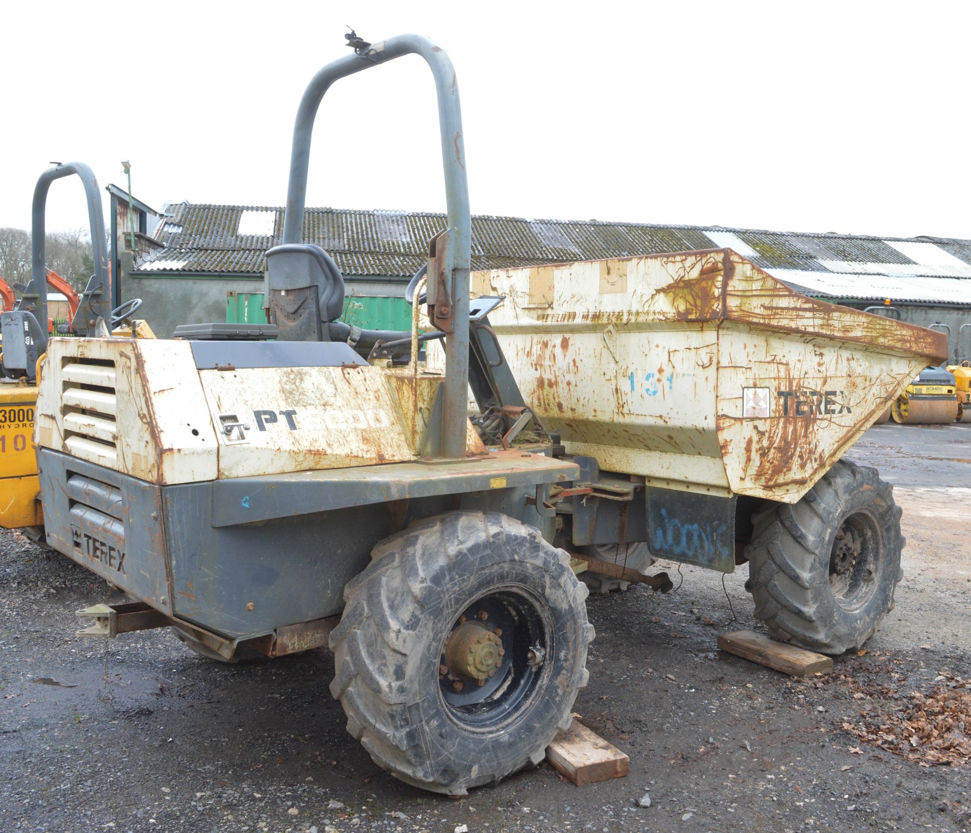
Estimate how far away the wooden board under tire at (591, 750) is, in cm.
332.6
